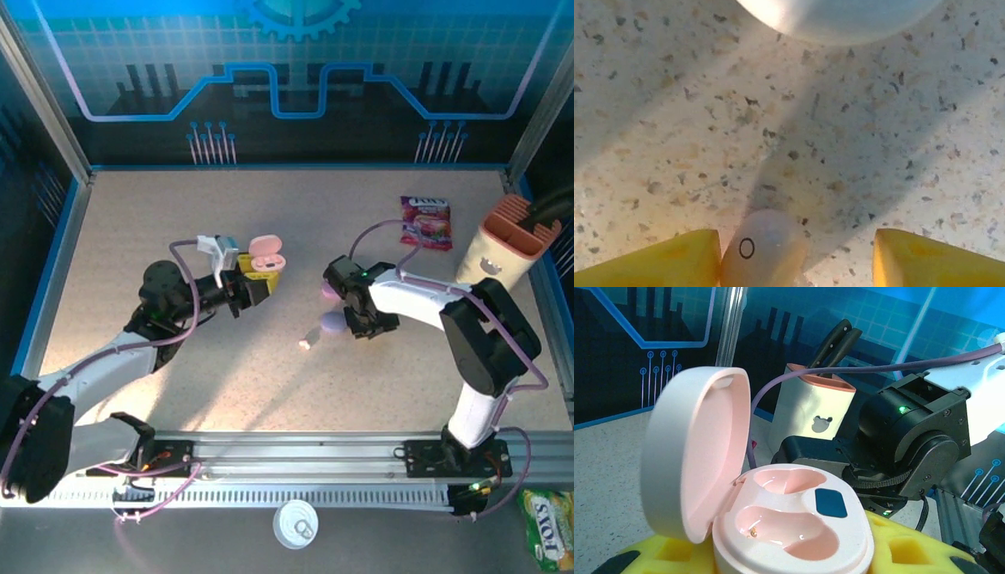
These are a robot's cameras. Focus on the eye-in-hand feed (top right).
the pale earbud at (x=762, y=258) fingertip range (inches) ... 0.5
